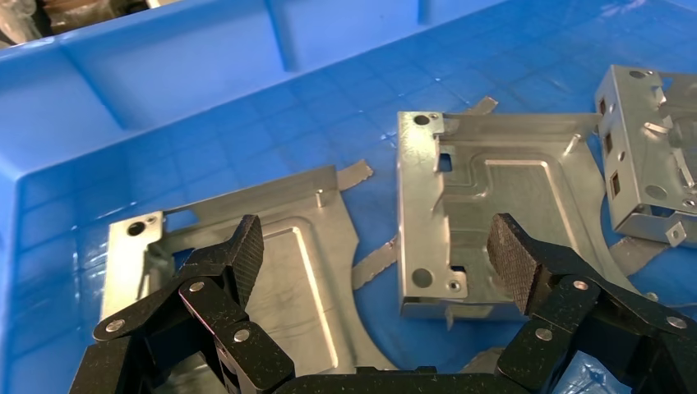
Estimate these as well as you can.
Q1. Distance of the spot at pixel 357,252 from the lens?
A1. ~276 mm

